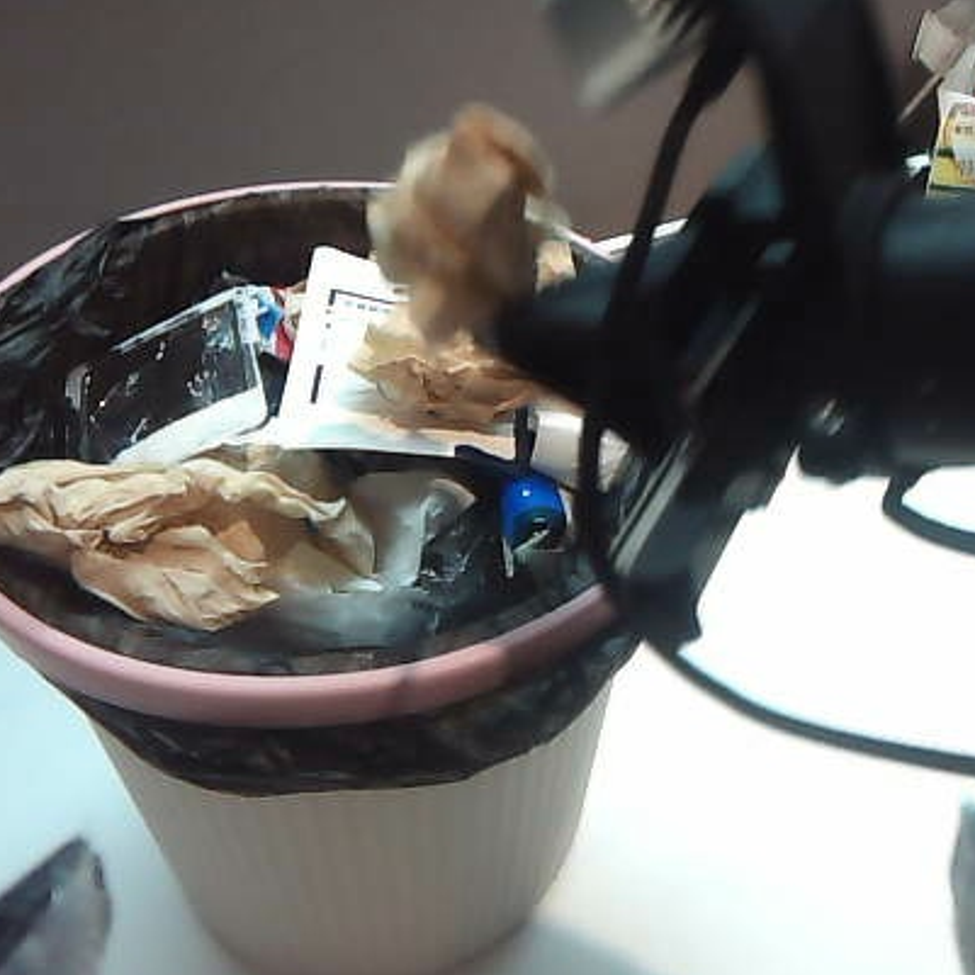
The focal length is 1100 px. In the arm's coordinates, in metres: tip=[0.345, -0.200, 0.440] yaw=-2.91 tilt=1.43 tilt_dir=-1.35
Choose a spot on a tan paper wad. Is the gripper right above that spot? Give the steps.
Tan paper wad: pixel (465, 215)
Spot straight below the gripper: below the image
Offset right in the image ≈ -0.029 m
Offset up in the image ≈ 0.179 m
Image right, in the arm's axes = (cos(yaw), sin(yaw)) = (cos(-2.91), sin(-2.91)) = (-0.973, -0.230)
Image up, in the arm's axes = (-sin(yaw), cos(yaw)) = (0.230, -0.973)
Move = offset right × image right + offset up × image up = -0.029 × (-0.973, -0.230) + 0.179 × (0.230, -0.973) = (0.069, -0.167) m
New position = tip + move = (0.345, -0.200) + (0.069, -0.167) = (0.414, -0.367) m
Length of the move = √(0.069² + (-0.167)²) = 0.181 m
Lined up (within 0.02 m)? 0.181 ≥ 0.02, so no
